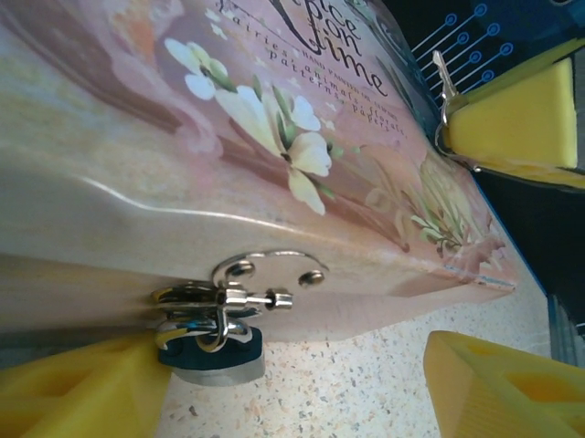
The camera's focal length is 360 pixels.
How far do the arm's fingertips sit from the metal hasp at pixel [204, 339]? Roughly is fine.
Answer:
roughly 3 centimetres
